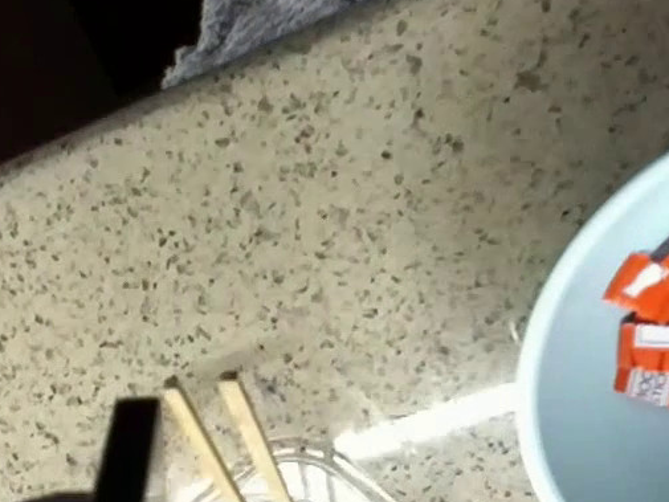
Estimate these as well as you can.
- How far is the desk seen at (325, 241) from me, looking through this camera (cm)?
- 38.0 cm
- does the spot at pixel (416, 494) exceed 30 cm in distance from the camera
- Yes
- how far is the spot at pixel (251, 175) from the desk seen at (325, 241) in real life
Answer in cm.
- 3.8 cm
